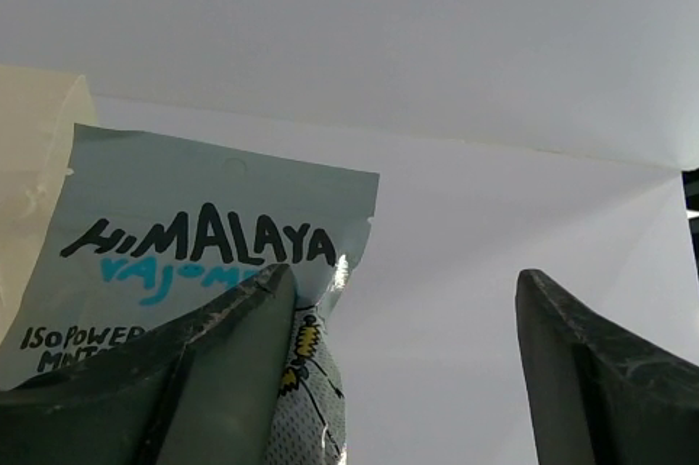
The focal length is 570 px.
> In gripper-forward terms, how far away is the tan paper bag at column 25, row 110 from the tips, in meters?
The tan paper bag at column 25, row 110 is 0.053 meters ahead.
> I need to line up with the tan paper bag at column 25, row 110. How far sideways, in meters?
Around 0.119 meters left.
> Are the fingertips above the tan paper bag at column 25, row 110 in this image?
No.
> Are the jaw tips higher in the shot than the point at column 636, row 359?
Yes.
